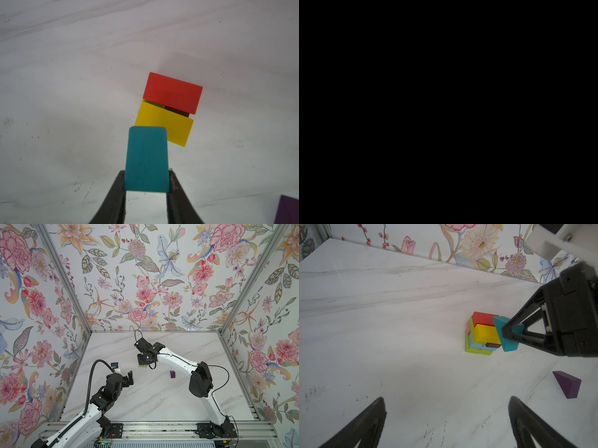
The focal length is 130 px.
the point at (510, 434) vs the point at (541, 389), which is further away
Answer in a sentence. Comparing the point at (541, 389) and the point at (510, 434), the more distant object is the point at (541, 389).
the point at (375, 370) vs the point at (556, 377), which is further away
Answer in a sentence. Comparing the point at (556, 377) and the point at (375, 370), the more distant object is the point at (556, 377).
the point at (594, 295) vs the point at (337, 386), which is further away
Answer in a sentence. Comparing the point at (337, 386) and the point at (594, 295), the more distant object is the point at (337, 386).
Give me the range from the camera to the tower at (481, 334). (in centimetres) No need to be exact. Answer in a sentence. The tower at (481, 334) lies at roughly 24 centimetres from the camera.
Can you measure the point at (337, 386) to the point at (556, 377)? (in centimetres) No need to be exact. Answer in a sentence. The distance from the point at (337, 386) to the point at (556, 377) is 45 centimetres.
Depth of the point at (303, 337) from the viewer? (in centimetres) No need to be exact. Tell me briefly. The point at (303, 337) is at a depth of 23 centimetres.
